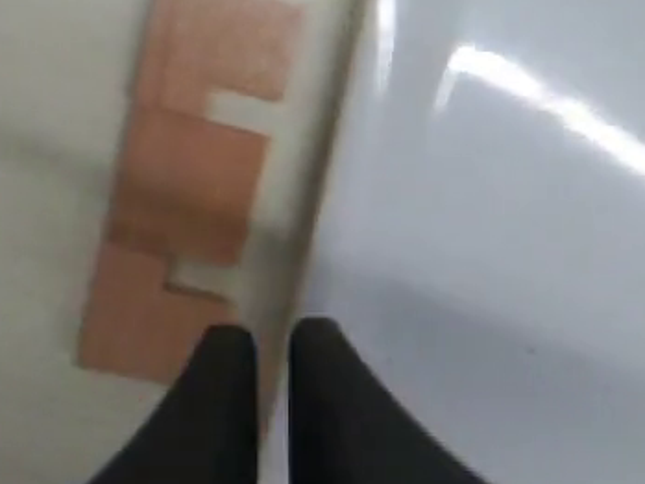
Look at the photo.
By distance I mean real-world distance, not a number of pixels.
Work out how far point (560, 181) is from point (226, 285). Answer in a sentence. I'd say 6.7 cm.
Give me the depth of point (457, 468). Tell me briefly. 8.3 cm from the camera.
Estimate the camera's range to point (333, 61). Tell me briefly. Roughly 16.5 cm.
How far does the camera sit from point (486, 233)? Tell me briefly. About 17.9 cm.
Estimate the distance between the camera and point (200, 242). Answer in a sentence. Its depth is about 16.9 cm.
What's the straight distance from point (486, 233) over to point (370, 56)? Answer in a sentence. It comes to 4.2 cm.
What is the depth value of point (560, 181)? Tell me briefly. Looks like 17.9 cm.
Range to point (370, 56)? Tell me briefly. Depth: 16.2 cm.
